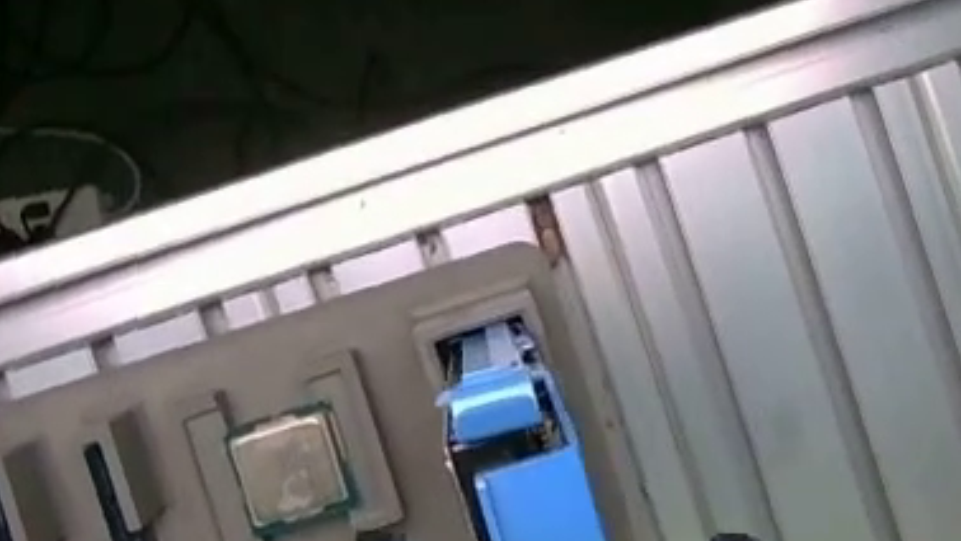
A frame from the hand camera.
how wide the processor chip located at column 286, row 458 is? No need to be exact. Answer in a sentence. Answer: Width-wise, the processor chip located at column 286, row 458 comes in at 3 cm.
